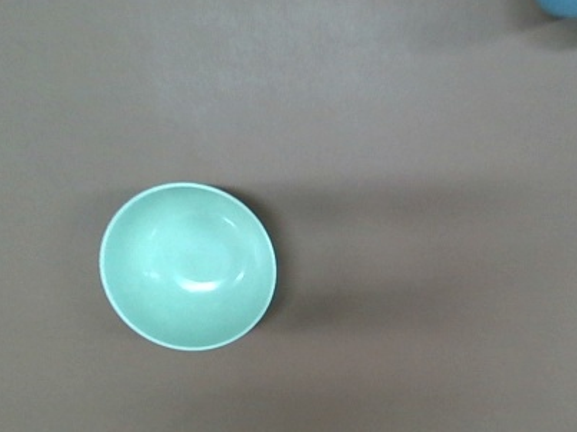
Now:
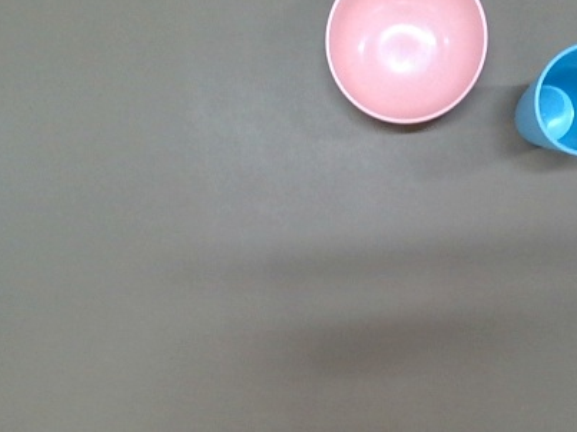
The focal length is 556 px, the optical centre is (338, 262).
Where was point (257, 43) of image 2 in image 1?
out of view
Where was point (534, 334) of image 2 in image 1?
[534, 242]
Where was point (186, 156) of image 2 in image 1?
[125, 7]
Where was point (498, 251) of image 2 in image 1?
[501, 143]
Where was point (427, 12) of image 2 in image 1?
out of view
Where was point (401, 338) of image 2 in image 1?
[383, 243]
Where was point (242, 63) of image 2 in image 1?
out of view
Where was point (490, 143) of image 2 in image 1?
[501, 10]
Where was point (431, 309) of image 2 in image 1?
[420, 211]
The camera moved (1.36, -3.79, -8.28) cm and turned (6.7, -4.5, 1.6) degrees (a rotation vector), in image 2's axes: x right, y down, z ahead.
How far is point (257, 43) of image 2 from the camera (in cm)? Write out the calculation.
Match in image 1: out of view, so can't triangulate
Estimated depth ≈ 51.8 cm
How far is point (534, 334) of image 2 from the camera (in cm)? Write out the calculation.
Match in image 1: (534, 242)
Lens distortion: small
With the camera's turn undone = (534, 242) rotated by (-6.7, 4.5, -1.6) degrees = (585, 301)
Parallax in x = 585 − 534 = 51 px
Pixels from centre = 585 − 338 = 247 px
Depth = (focal length × move right − pixels from centre × move ahead) ÷ parallax = (556 × 1.36 − 247 × (-8.28)) ÷ 51 = (756.16 − (-2045.16)) ÷ 51 = 2801.32 ÷ 51 = 54.9 cm
